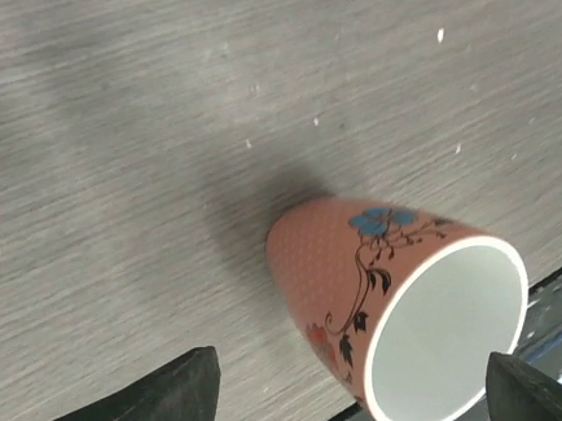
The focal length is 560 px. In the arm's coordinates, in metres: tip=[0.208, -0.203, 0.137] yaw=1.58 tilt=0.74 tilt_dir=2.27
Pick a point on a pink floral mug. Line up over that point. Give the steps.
Pink floral mug: at (403, 286)
Spot straight below the gripper: (186, 234)
Gap right in the picture ≈ 0.035 m
Gap up in the picture ≈ 0.005 m (as if seen from straight overhead; perspective puts the point's pixel below the landing spot)
Picture right, in the arm's axes = (cos(yaw), sin(yaw)) = (cos(1.58), sin(1.58)) = (-0.009, 1.000)
Picture up, in the arm's axes = (-sin(yaw), cos(yaw)) = (-1.000, -0.009)
Move = gap right × picture right + gap up × picture up = 0.035 × (-0.009, 1.000) + 0.005 × (-1.000, -0.009) = (-0.005, 0.035) m
Target = tip + move = (0.208, -0.203) + (-0.005, 0.035) = (0.203, -0.168) m
Distance to move = √((-0.005)² + 0.035²) = 0.035 m
Lined up before the move (within 0.02 m)? 0.035 ≥ 0.02, so no
